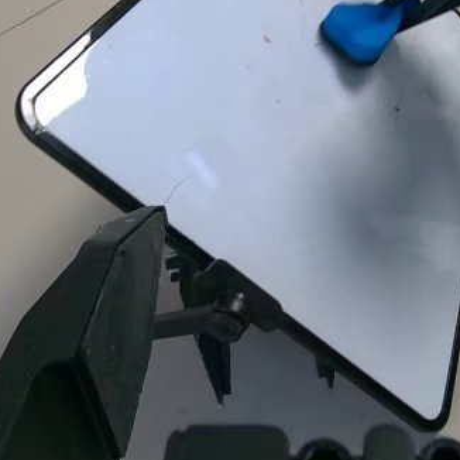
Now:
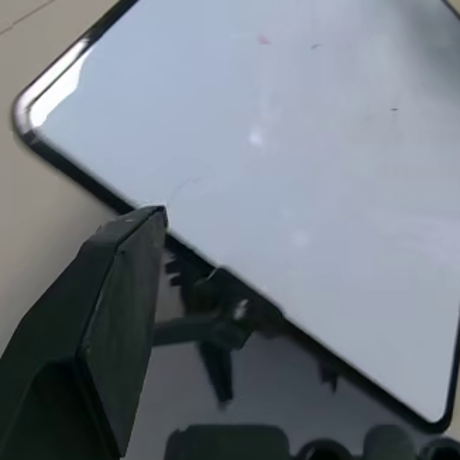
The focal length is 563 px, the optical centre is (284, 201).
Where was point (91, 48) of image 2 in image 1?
[95, 43]
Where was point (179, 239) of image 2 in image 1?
[179, 230]
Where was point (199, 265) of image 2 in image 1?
[198, 258]
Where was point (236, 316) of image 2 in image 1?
[233, 309]
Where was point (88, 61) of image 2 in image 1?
[92, 56]
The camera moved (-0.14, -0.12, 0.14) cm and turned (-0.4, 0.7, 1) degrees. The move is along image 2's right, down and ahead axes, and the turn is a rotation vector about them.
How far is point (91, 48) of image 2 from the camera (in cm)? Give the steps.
Match in image 1: (95, 43)
Lens distortion: small
With the camera's turn undone = (95, 43) rotated by (0.4, -0.7, -1) degrees = (84, 41)
Parallax in x = 84 - 91 = -7 px, too small to triangulate
Estimated depth ~ 8.6 cm
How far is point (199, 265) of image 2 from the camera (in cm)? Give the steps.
Match in image 1: (198, 258)
Lens distortion: small
With the camera's turn undone = (198, 258) rotated by (0.4, -0.7, -1) degrees = (192, 256)
Parallax in y = 256 - 265 = -9 px, too small to triangulate
Estimated depth ~ 8.7 cm
